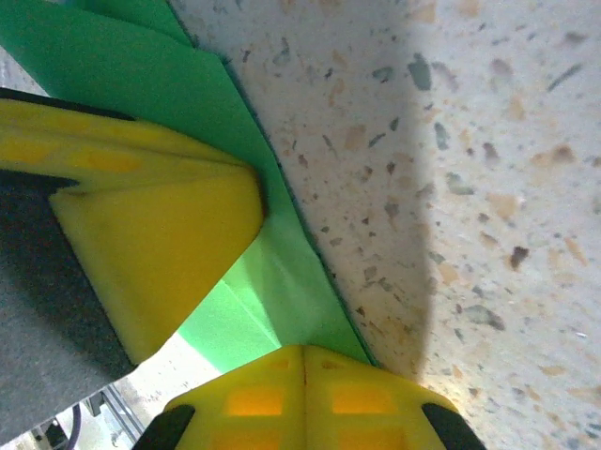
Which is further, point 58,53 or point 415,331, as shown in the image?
point 58,53

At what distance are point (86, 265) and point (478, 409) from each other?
2.73 inches

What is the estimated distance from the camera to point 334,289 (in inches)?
3.09

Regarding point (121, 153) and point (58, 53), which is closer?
point (121, 153)

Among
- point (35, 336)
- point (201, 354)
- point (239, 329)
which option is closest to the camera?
point (35, 336)

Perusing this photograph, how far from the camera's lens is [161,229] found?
0.06m

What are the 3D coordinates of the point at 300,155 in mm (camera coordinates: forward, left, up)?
(72, 0, 14)

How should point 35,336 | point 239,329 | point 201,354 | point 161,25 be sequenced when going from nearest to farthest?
point 35,336 → point 161,25 → point 239,329 → point 201,354

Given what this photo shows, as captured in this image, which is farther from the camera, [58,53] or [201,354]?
[201,354]

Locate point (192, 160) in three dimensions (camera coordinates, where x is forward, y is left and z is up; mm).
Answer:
(72, 21, 13)

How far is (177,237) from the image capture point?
0.06 metres

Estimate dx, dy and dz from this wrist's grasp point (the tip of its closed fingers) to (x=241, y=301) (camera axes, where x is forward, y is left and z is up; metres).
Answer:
(0.010, 0.018, 0.014)

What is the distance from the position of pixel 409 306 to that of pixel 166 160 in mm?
52

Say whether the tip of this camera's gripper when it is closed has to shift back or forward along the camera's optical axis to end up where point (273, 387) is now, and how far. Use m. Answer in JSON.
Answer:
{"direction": "back", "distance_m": 0.023}

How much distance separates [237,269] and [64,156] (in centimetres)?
5.0

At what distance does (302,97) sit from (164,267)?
39 millimetres

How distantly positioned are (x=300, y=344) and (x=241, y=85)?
0.201ft

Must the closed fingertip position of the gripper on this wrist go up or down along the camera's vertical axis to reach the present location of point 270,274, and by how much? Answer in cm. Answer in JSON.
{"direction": "up", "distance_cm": 2.4}

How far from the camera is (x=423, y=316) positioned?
0.215 ft

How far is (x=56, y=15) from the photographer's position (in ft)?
0.31

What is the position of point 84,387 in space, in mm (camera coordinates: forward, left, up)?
(64, 38, -28)

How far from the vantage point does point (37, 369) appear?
0.06 m

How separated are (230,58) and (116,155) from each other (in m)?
0.03

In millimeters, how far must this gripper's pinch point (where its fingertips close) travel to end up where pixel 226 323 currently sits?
32

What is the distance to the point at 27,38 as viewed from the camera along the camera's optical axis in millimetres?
102

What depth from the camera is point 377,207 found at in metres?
0.06

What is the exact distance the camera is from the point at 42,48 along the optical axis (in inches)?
3.98
